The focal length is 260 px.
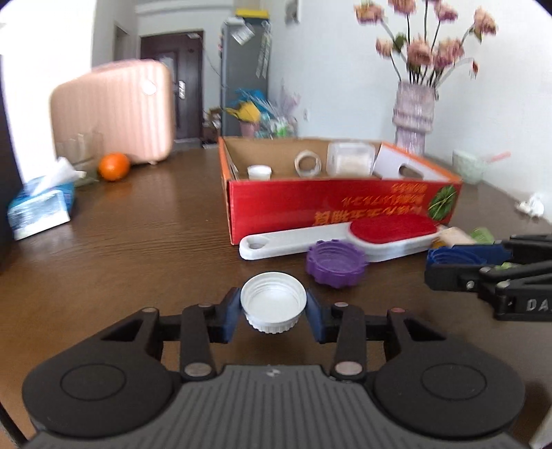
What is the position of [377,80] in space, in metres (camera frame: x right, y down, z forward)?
(0.508, -0.738, 1.041)

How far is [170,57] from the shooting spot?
341.8cm

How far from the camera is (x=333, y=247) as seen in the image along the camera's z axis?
0.741ft

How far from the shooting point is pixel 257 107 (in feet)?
7.895

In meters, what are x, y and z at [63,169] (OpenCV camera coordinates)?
(-0.305, -0.088, 0.272)

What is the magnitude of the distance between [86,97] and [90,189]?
0.660ft

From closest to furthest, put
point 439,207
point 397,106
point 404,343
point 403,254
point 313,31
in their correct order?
1. point 404,343
2. point 403,254
3. point 439,207
4. point 397,106
5. point 313,31

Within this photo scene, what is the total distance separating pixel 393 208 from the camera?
0.911 feet

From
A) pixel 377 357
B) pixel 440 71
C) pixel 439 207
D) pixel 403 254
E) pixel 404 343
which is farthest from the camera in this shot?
pixel 440 71

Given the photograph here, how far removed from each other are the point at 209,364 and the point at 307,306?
73 millimetres

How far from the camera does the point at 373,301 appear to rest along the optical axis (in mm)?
197

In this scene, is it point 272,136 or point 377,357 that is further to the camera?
point 272,136

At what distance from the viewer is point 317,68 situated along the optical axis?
1569 millimetres

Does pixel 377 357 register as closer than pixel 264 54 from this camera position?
Yes

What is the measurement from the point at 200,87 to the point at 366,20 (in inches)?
168.46

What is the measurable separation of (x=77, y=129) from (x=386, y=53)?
82.0cm

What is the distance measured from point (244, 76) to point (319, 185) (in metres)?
2.931

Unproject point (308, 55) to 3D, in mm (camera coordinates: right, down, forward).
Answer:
(267, -1363, 1653)

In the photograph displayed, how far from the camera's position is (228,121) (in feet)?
9.205

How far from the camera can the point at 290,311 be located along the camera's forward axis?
0.128 meters

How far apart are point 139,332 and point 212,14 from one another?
16.230 feet

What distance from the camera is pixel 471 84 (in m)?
0.542

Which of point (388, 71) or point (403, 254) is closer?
point (403, 254)
